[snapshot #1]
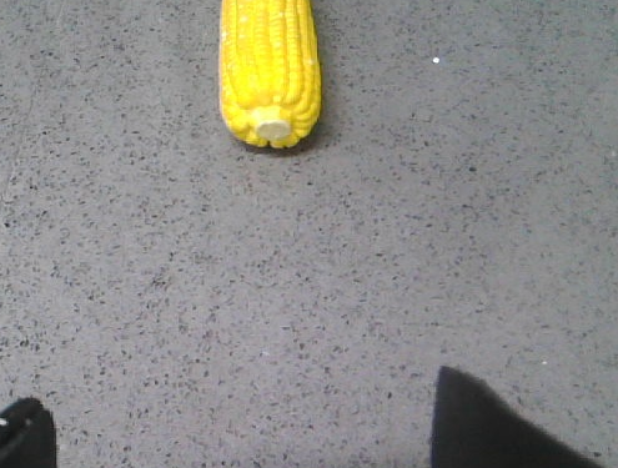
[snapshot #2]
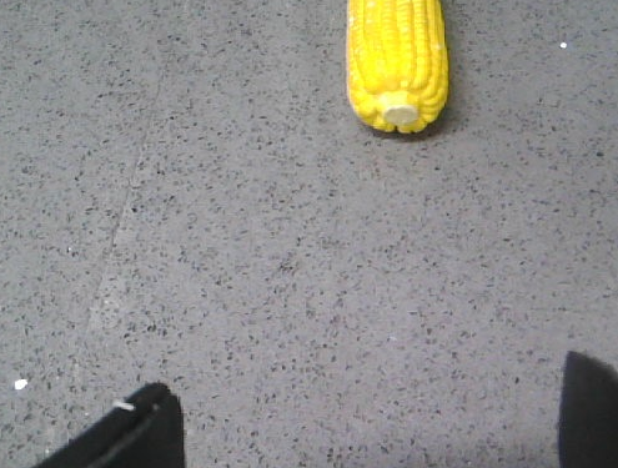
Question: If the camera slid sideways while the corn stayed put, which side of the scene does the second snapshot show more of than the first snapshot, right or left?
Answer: left

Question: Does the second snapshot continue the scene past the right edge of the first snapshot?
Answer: no

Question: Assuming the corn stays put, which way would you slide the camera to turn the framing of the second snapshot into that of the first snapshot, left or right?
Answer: right

